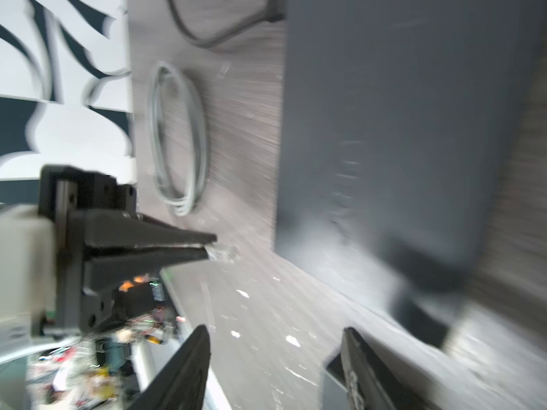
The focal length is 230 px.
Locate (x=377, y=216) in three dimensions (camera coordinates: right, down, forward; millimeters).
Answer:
(46, 5, 101)

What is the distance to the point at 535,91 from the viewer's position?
0.079 meters

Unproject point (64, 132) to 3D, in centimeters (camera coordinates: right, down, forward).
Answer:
(-49.1, -16.0, 54.6)

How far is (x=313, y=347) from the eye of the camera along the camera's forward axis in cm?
17.7

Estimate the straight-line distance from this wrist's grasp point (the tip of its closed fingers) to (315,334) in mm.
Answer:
96

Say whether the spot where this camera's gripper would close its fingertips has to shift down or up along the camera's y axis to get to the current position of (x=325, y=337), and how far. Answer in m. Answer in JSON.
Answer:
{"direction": "down", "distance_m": 0.039}

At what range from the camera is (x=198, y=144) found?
0.903 feet

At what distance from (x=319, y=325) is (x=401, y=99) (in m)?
0.147

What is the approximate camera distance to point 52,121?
1.728 ft

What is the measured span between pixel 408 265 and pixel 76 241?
0.593 feet

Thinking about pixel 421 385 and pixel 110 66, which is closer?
pixel 421 385

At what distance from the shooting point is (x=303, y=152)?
13.0 cm

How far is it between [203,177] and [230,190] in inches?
2.40

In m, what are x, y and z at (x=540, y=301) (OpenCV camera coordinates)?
(0.099, 0.033, 0.083)

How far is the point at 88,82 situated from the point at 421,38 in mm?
694

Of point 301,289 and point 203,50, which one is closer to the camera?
point 301,289

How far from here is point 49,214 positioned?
0.140m

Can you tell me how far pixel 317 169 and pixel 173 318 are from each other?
1.519 feet

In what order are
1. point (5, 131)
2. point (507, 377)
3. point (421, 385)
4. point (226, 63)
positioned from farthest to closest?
1. point (5, 131)
2. point (226, 63)
3. point (421, 385)
4. point (507, 377)

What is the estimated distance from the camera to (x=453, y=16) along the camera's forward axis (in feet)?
0.244

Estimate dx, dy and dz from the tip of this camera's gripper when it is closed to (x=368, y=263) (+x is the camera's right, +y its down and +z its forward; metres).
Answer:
(0.044, -0.025, 0.013)

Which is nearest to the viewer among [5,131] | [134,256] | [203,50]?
[134,256]

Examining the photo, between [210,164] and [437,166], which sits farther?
[210,164]

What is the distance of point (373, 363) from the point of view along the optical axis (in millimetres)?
74

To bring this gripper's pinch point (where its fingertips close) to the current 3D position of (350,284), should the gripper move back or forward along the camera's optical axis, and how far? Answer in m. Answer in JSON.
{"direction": "forward", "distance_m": 0.022}

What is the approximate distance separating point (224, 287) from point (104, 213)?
0.173 metres

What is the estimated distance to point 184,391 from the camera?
0.068 m
